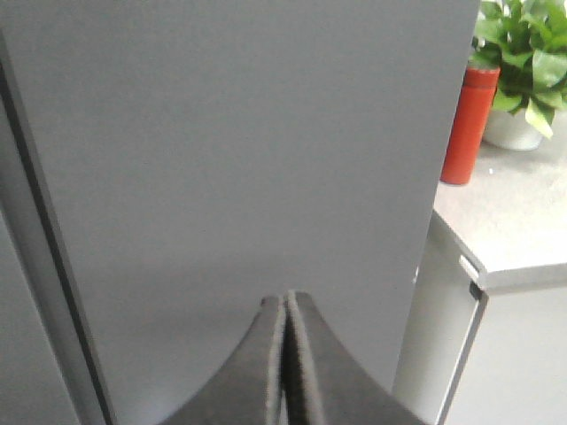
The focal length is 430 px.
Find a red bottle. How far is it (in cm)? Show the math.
Position in the image: (469, 124)
Edge pixels: (454, 184), (483, 69)
Span in pixels = √((483 − 454)² + (184 − 69)²) = 119 px
Physical span ≈ 22.5 cm
Distance from the camera = focal length × physical span / span in pixels = 430 × 22.5 / 119 = 81.3 cm
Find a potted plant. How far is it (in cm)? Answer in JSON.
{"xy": [523, 62], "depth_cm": 83.8}
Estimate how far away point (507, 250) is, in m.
0.713
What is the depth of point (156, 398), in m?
0.642
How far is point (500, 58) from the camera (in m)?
0.880
